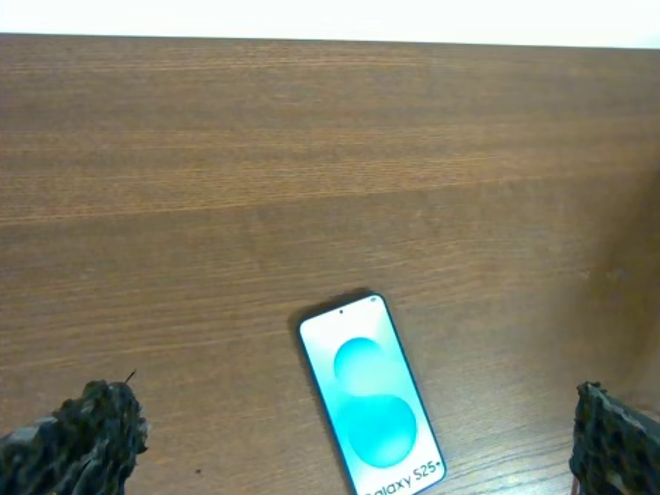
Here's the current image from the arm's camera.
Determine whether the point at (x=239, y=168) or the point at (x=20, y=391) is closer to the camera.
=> The point at (x=20, y=391).
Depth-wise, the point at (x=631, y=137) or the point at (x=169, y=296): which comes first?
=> The point at (x=169, y=296).
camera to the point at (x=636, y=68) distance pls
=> 50.2 centimeters.
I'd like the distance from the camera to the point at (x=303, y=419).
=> 35.1 centimeters.
